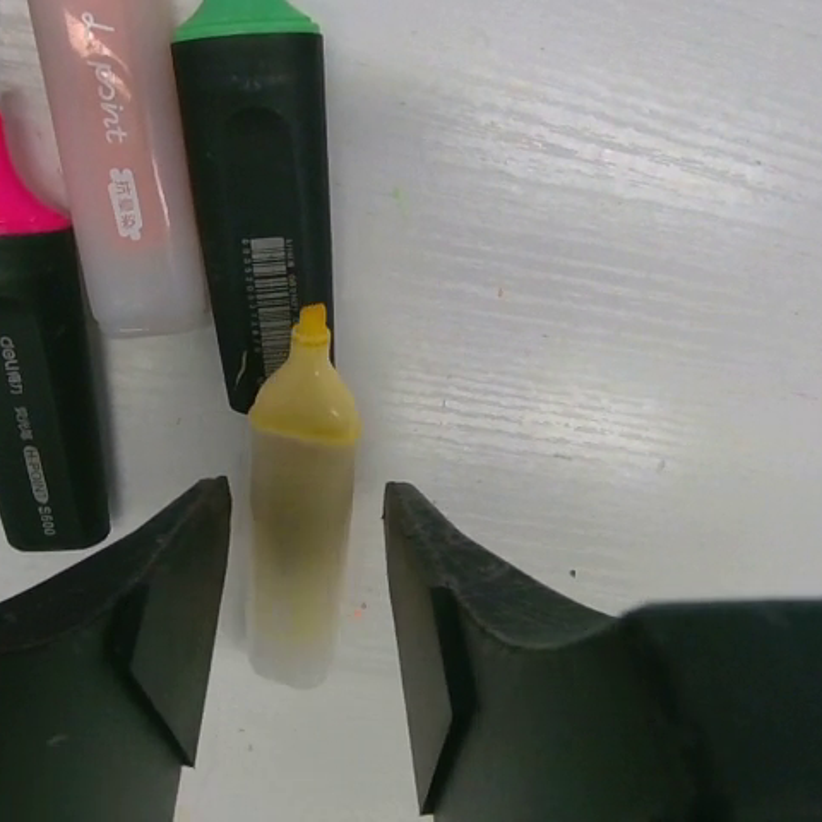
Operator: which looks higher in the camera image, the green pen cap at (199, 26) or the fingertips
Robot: the green pen cap at (199, 26)
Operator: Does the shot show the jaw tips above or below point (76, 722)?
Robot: above
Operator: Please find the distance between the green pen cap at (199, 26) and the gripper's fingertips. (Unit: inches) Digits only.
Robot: 3.7
